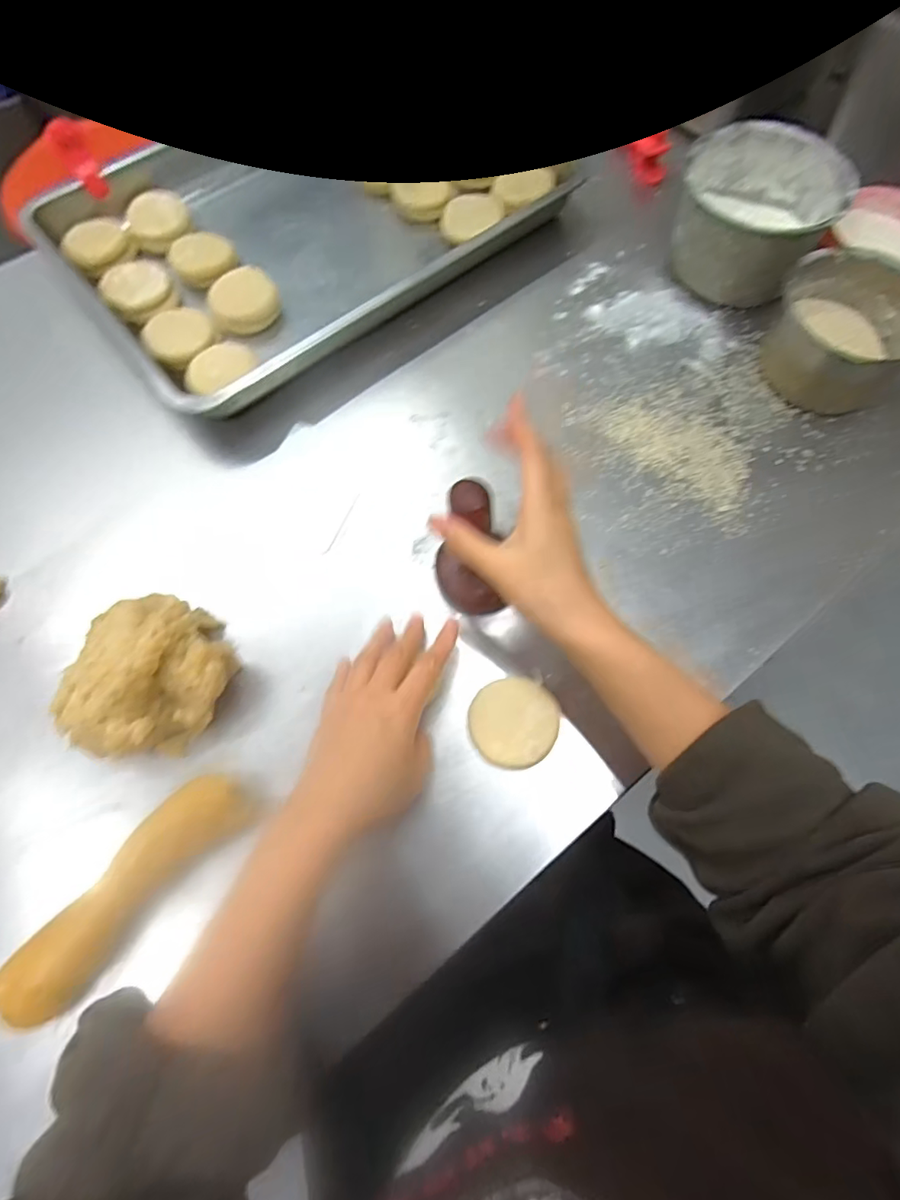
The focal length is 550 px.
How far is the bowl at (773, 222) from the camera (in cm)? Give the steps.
Endpoints: (676, 204), (850, 204)
Actual span ~ 17.4 cm
Apparent span = 850 - 676 = 174 px
Depth = focal length * actual span / apparent span = 550 * 17.4 / 174 = 55.0 cm
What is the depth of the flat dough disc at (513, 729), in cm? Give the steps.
Endpoints: (466, 723), (561, 723)
Actual span ~ 7.0 cm
Apparent span = 561 - 466 = 95 px
Depth = focal length * actual span / apparent span = 550 * 7.0 / 95 = 40.5 cm
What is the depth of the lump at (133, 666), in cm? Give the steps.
Endpoints: (183, 600), (100, 758)
Actual span ~ 12.8 cm
Apparent span = sqrt((183 - 100)**2 + (758 - 600)**2) = 178 px
Depth = focal length * actual span / apparent span = 550 * 12.8 / 178 = 39.6 cm
